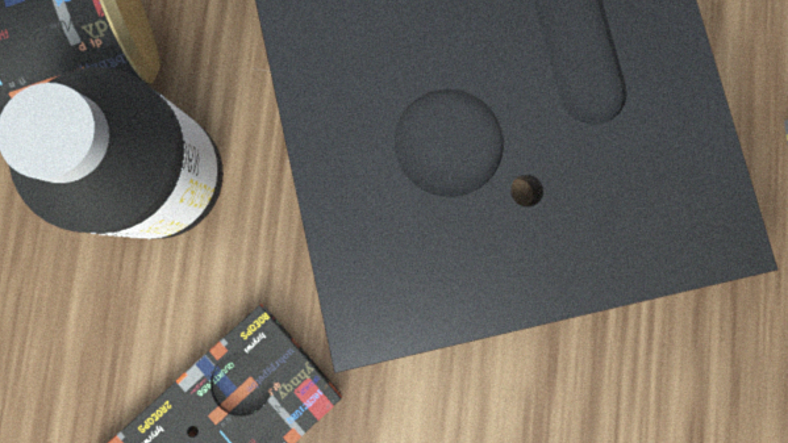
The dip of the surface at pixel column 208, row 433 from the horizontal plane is 0°.
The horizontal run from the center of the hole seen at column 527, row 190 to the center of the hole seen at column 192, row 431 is 18.3 cm.
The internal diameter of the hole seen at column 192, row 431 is 0.5 cm.
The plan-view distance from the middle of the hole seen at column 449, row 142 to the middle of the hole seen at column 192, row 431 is 17.2 cm.
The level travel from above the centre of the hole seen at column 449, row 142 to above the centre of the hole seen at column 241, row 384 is 14.2 cm.
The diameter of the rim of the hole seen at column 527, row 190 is 1.5 cm.
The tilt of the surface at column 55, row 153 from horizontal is 0°.
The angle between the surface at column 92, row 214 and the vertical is 35°.
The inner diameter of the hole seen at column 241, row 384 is 2.8 cm.
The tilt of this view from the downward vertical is 3°.
